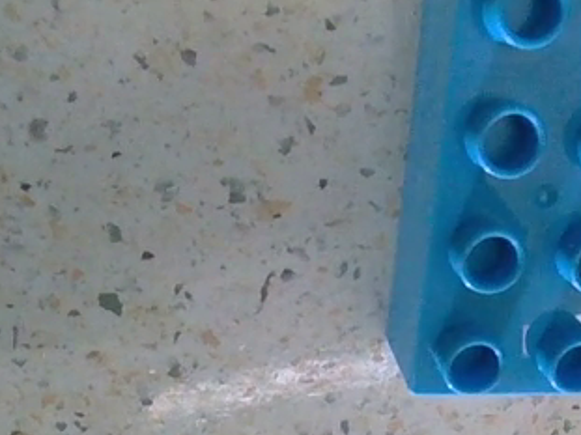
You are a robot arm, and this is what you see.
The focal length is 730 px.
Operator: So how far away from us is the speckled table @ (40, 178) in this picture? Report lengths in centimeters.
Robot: 11.2
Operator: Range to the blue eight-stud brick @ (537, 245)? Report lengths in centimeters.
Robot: 9.9
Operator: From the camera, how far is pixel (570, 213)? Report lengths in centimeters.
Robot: 9.9
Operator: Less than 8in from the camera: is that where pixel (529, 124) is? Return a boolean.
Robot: true
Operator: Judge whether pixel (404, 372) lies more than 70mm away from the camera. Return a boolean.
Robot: true
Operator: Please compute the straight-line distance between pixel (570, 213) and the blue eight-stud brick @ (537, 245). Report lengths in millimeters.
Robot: 6
